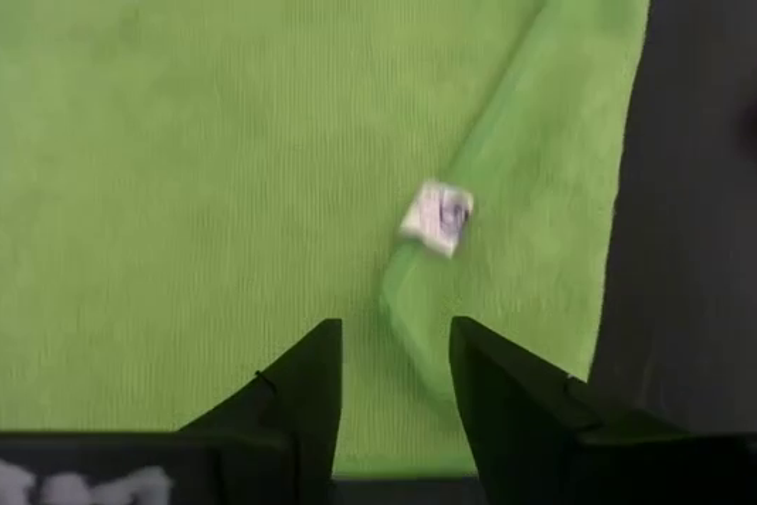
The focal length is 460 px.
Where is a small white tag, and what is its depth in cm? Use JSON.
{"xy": [441, 207], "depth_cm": 15.7}
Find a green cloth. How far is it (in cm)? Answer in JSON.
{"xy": [167, 153], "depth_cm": 15.3}
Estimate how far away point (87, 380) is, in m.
0.136
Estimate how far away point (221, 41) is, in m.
0.164
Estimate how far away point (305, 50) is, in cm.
16.7
